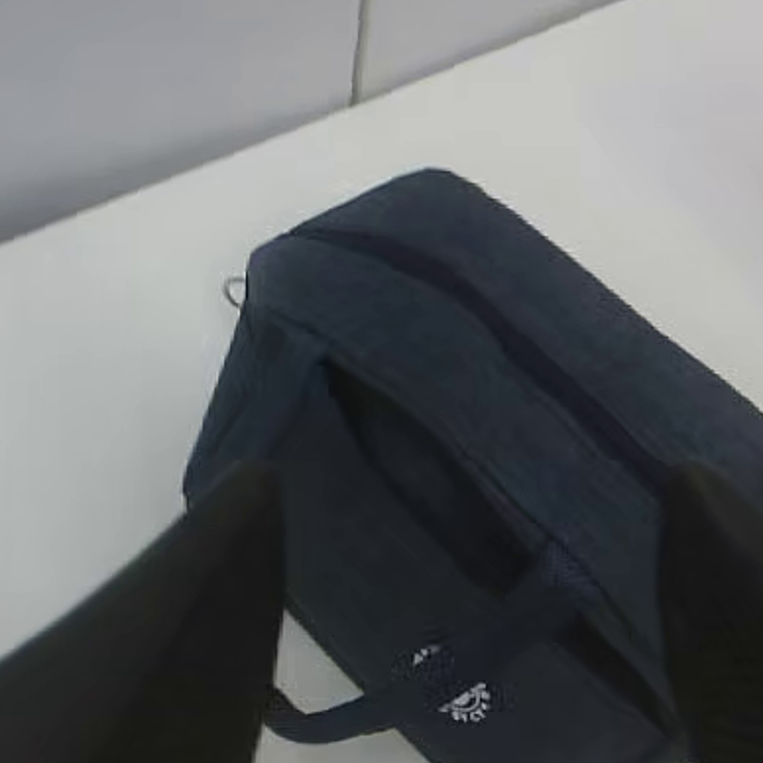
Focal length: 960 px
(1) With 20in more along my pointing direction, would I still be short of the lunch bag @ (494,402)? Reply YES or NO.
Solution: NO
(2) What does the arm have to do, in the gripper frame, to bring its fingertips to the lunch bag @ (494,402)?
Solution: 0.3in right / 2.8in down / 6.7in forward
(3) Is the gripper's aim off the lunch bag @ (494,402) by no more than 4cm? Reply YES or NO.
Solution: NO
